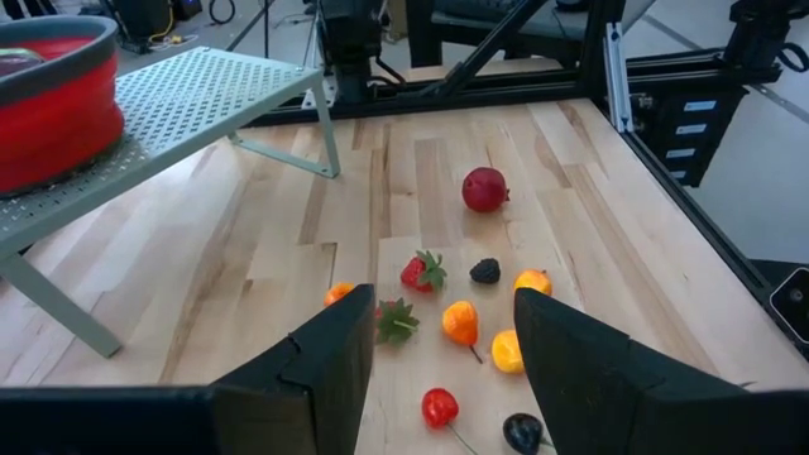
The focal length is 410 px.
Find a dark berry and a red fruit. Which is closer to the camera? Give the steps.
Dark berry: at (484, 273), depth ≈ 36.3 cm
Red fruit: at (484, 190), depth ≈ 42.3 cm
Depths: 36.3 < 42.3
Answer: dark berry
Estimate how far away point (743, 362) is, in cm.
29.6
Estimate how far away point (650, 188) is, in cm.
45.5
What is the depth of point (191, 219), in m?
0.48
